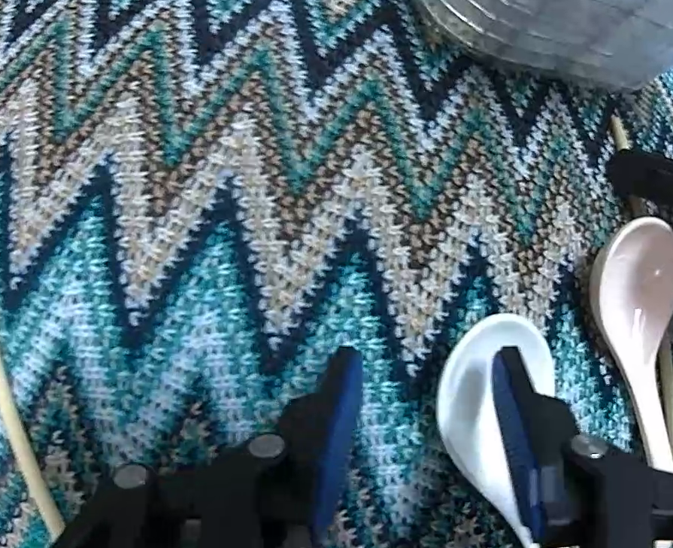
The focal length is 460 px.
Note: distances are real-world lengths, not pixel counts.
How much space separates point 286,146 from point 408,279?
0.187 ft

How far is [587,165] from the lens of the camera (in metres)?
0.17

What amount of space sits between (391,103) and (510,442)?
0.12m

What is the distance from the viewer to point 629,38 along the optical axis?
14.1cm

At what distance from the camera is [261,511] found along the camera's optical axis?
69mm

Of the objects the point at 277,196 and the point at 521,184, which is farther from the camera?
the point at 521,184

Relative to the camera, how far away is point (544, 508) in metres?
0.07

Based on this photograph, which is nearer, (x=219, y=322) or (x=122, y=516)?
(x=122, y=516)

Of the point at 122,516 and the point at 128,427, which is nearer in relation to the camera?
the point at 122,516

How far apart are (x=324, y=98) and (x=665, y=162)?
13.6 cm

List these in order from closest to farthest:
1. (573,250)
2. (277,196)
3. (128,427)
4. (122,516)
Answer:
(122,516) < (128,427) < (277,196) < (573,250)

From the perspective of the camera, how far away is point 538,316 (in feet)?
0.49

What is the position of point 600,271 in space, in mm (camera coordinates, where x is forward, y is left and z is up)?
(138, -89, 0)

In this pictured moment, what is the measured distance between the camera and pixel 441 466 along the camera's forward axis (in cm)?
13.1

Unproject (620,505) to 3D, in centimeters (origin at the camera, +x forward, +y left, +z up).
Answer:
(5.6, -4.2, -3.8)

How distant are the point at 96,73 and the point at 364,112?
9.6 cm

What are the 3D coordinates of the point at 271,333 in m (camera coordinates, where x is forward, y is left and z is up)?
(0.129, 0.019, -0.017)

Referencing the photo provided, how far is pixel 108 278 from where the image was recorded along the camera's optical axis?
121 mm

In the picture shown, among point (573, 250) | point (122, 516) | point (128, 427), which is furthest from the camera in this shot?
point (573, 250)

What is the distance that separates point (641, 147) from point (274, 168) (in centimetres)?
17.6

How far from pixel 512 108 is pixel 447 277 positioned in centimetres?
8.0

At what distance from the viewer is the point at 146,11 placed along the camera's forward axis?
139mm

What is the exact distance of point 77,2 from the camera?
5.25 inches
